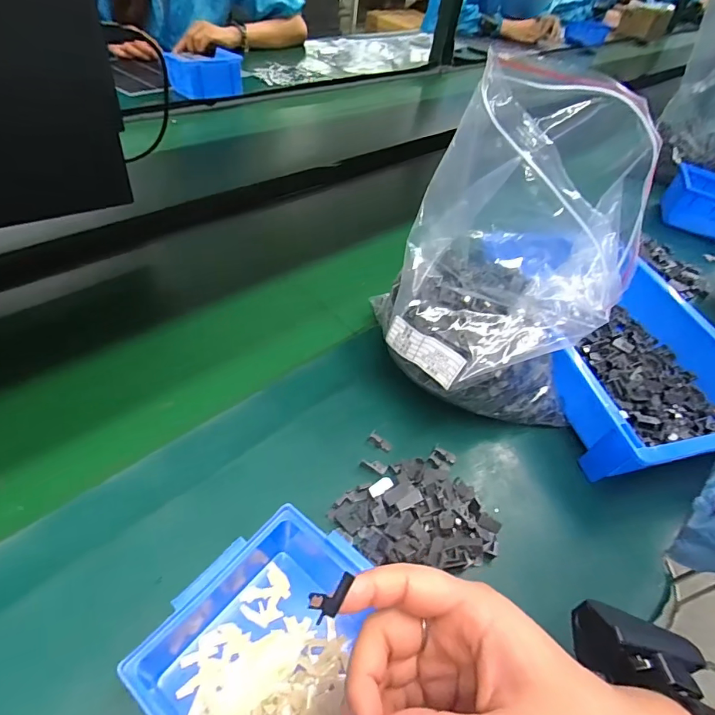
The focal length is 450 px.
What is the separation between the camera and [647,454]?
0.364 meters

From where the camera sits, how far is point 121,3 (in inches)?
41.37

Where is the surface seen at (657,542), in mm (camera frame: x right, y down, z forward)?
(258, 159, 386)

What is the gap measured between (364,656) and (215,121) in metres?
0.988

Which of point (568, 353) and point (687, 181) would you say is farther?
point (687, 181)

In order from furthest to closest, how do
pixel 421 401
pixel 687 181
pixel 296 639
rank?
pixel 687 181 → pixel 421 401 → pixel 296 639

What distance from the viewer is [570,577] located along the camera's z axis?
1.178 feet

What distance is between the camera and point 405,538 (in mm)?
339

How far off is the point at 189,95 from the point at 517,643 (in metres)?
1.002

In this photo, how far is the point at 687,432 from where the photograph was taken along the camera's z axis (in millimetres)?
449

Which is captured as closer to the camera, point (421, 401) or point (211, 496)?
point (211, 496)

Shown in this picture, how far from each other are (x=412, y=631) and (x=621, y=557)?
0.856 feet

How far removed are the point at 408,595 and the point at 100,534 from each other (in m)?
0.231

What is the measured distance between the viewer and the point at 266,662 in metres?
0.285

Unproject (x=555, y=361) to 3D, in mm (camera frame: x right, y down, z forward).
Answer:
(194, 4, 440)

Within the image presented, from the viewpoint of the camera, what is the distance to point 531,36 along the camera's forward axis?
172.3 cm

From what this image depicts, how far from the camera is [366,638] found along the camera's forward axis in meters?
0.199

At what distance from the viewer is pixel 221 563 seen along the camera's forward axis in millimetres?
261

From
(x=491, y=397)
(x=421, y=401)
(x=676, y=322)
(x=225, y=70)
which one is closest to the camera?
(x=491, y=397)

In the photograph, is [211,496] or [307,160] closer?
[211,496]

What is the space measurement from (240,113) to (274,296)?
1.974 ft

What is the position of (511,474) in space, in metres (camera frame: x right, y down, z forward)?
(0.142, 0.108, 0.414)

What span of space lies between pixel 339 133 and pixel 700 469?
0.910 meters
